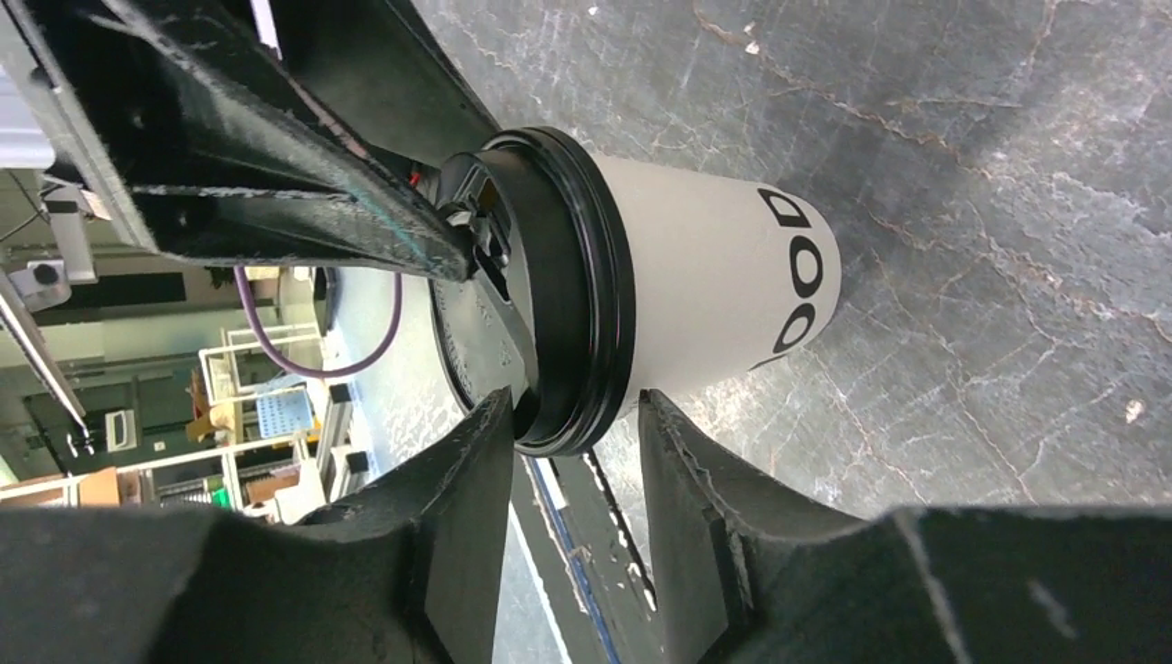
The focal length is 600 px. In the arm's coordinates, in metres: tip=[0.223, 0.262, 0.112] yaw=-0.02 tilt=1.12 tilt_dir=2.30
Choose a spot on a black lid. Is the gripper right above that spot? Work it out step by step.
Black lid: at (535, 324)
Where the gripper would land: (826, 352)
Gap right in the image ≈ 0.009 m, ignoring height (the point only appears left of the landing spot because of the viewpoint)
Gap up in the image ≈ 0.022 m
Image right, in the arm's axes = (cos(yaw), sin(yaw)) = (cos(-0.02), sin(-0.02)) = (1.000, -0.020)
Image up, in the arm's axes = (-sin(yaw), cos(yaw)) = (0.020, 1.000)
Move = gap right × image right + gap up × image up = 0.009 × (1.000, -0.020) + 0.022 × (0.020, 1.000) = (0.009, 0.022) m
Goal = tip + move = (0.223, 0.262) + (0.009, 0.022) = (0.232, 0.284) m
Length of the move = √(0.009² + 0.022²) = 0.024 m
Lined up (within 0.02 m)? 0.024 ≥ 0.02, so no
